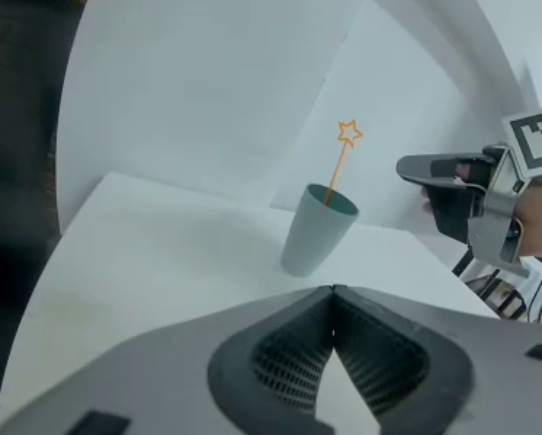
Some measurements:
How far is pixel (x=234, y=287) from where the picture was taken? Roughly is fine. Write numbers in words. Twenty-seven centimetres.
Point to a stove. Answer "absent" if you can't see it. absent
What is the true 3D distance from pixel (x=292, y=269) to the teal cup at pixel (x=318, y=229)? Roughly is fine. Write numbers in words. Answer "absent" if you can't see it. Eight centimetres.
